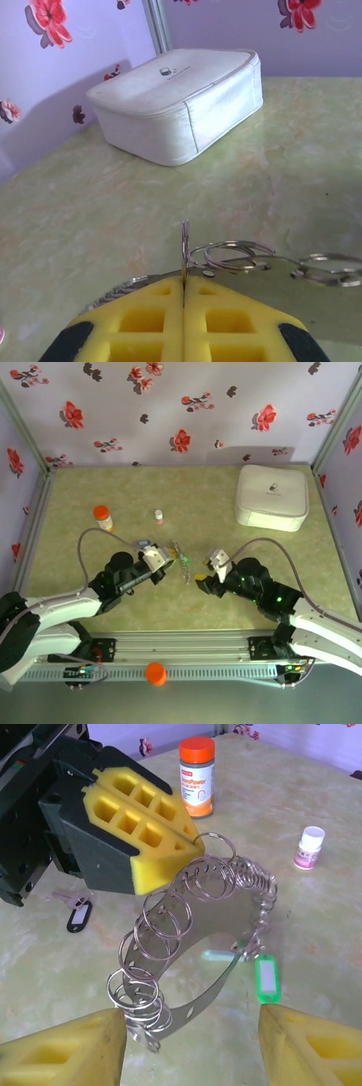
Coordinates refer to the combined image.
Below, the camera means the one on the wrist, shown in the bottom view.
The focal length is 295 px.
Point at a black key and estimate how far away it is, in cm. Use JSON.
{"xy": [78, 915], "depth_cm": 34.7}
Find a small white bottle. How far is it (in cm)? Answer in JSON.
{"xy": [310, 846], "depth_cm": 36.3}
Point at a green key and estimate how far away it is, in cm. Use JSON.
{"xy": [267, 977], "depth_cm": 26.9}
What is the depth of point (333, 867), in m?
0.392
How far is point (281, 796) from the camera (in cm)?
52.2
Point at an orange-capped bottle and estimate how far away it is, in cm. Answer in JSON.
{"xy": [196, 777], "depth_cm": 42.7}
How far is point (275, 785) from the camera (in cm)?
55.1
